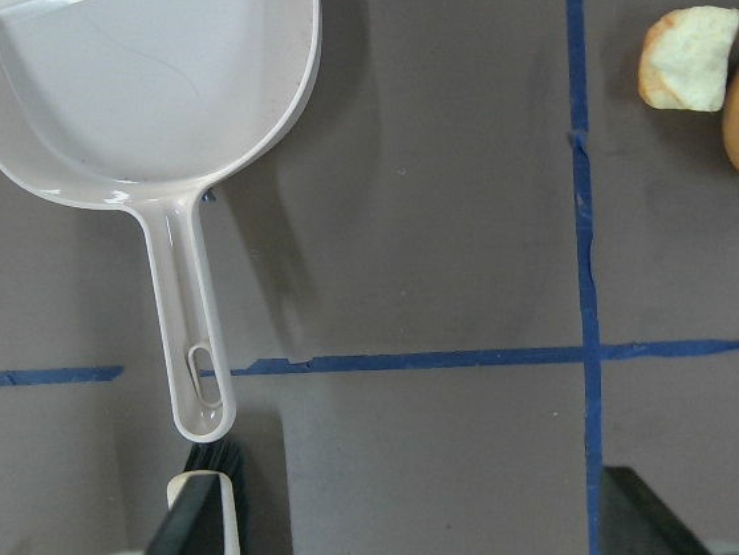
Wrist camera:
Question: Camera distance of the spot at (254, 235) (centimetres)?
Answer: Approximately 36.9 cm.

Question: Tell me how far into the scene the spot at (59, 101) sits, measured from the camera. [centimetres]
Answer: 36.9 cm or so.

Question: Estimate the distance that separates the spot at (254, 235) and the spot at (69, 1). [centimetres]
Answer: That's roughly 17.8 cm.

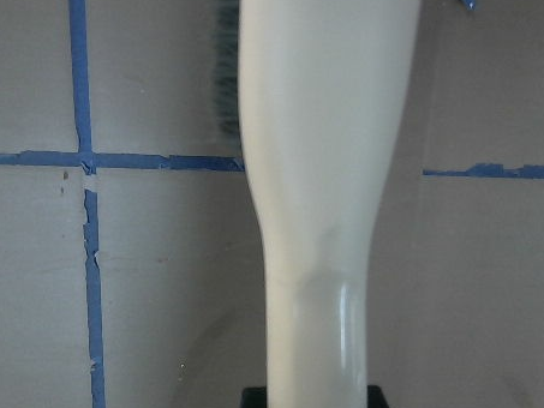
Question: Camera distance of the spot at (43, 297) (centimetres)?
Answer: Approximately 40.6 cm.

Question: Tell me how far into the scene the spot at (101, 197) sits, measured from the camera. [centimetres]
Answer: 39.0 cm or so.

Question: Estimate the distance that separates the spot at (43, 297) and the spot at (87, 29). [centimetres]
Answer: That's roughly 19.2 cm.

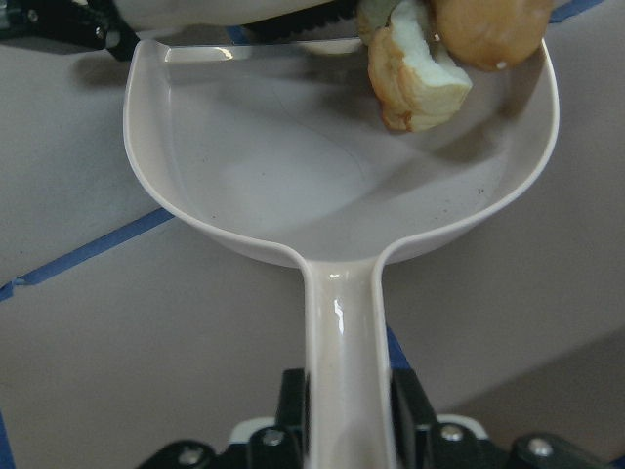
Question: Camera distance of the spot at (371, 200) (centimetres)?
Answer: Approximately 25.3 cm.

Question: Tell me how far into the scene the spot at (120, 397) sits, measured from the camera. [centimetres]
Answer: 26.8 cm or so.

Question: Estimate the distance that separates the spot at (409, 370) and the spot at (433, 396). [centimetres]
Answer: That's roughly 10.5 cm.

